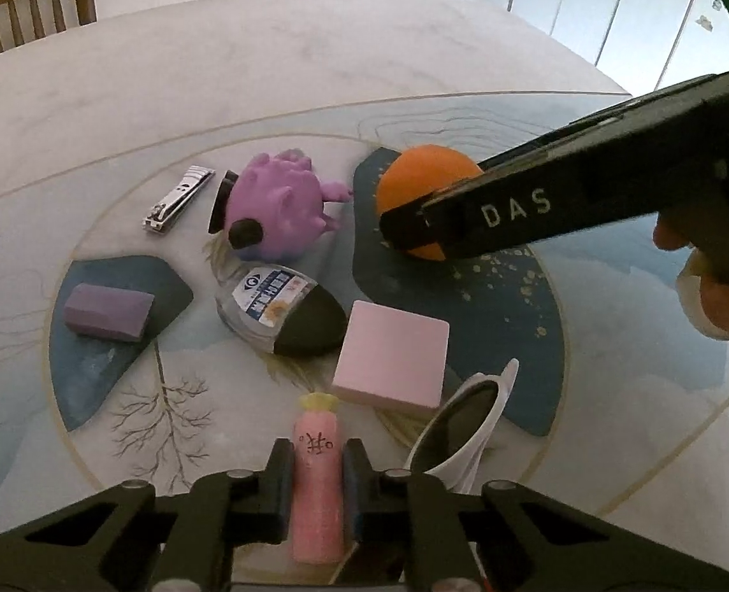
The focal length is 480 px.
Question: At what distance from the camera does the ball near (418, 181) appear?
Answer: 20.3 centimetres.

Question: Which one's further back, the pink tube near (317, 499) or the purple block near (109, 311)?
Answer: The purple block is more distant.

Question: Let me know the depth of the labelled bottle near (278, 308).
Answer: Estimated at 18.6 centimetres.

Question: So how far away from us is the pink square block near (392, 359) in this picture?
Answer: 18.6 centimetres, roughly.

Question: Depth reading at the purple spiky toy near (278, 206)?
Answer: I'd say 18.7 centimetres.

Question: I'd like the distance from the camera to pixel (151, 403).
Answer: It's roughly 17.1 centimetres from the lens.

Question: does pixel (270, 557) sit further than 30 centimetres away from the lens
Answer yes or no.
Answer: No.

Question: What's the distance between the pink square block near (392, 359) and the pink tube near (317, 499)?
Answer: Just about 7.3 centimetres.

